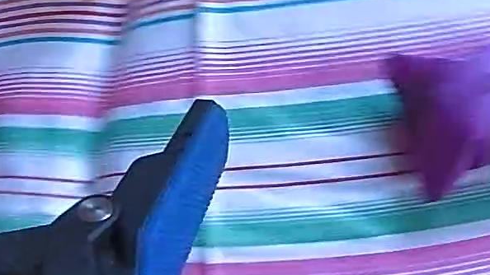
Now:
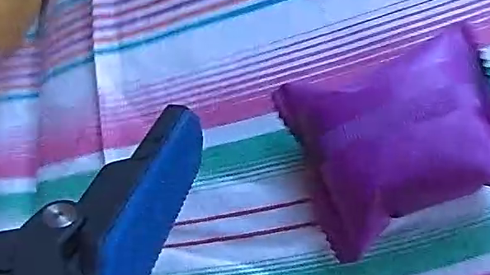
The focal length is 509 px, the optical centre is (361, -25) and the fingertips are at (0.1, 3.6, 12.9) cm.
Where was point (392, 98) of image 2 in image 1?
[487, 70]
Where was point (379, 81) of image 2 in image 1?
[472, 59]
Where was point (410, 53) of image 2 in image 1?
out of view
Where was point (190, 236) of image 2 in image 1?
[277, 179]
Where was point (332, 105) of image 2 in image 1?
[438, 69]
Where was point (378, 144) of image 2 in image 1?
[474, 103]
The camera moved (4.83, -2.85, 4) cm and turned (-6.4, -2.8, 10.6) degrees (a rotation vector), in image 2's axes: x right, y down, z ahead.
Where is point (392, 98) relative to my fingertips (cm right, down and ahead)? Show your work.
Same point in image 1: (487, 70)
Lens distortion: small
With the camera's turn undone = (487, 70) rotated by (6.4, 2.8, -10.6) degrees = (522, -14)
Parallax in x = 522 - 392 = 130 px
Pixels from centre = 522 - 361 = 161 px
Depth = (focal length * move right - pixels from centre * move ahead) / parallax = (509 * 4.83 - 161 * 4) / 130 = (2458.47 - 644) / 130 = 1814.47 / 130 = 14.0 cm
Right of the camera = (x - centre x) * depth / focal length = (392 - 361) * 14.0 / 509 = 0.9 cm
Down from the camera = (y - centre y) * depth / focal length = (98 - (-25)) * 14.0 / 509 = 3.4 cm
From the fingertips = (right, down, depth) - fingertips = (0.9, 3.4, 14.0) - (0.1, 3.6, 12.9) = (0.8, -0.2, 1.1) cm
Between the fingers? maybe
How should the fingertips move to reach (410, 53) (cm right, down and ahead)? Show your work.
Same point in image 1: out of view, so can't triangulate
Depth ~ 14.1 cm
Right of the camera = (x - centre x) * depth / focal length = (410 - 361) * 14.1 / 509 = 1.4 cm
Down from the camera = (y - centre y) * depth / focal length = (53 - (-25)) * 14.1 / 509 = 2.2 cm
From the fingertips = (right, down, depth) - fingertips = (1.4, 2.2, 14.1) - (0.1, 3.6, 12.9) = (1.3, -1.4, 1.2) cm
Between the fingers? no
